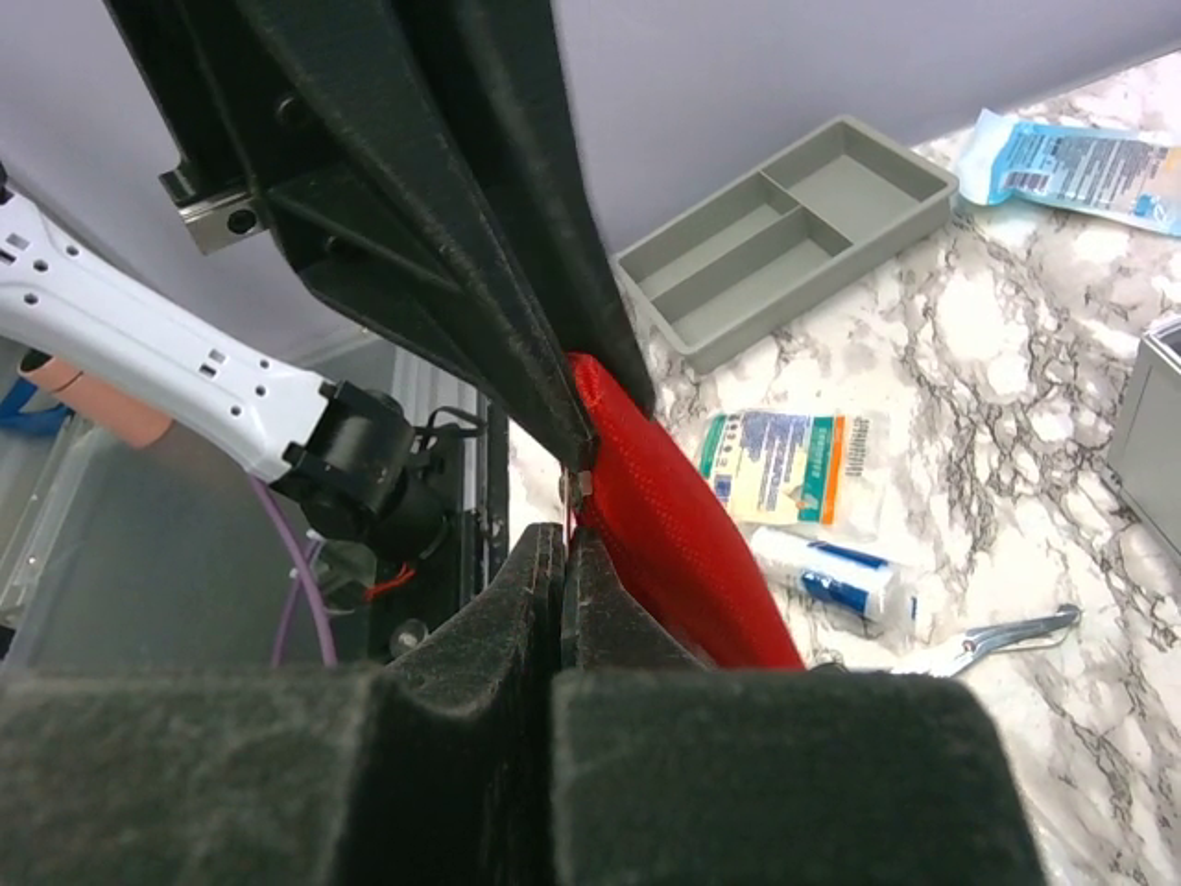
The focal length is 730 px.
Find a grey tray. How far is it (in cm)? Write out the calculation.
Location: (846, 198)
Opposite edges: (656, 318), (914, 155)
Apparent size = sqrt((914 - 656)^2 + (318 - 155)^2) = 305 px
Real size ≈ 23.2 cm
Depth = focal length * real size / apparent size = 730 * 23.2 / 305 = 55.5 cm
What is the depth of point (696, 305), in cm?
58.3
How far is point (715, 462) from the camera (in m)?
0.482
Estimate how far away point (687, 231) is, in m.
0.616
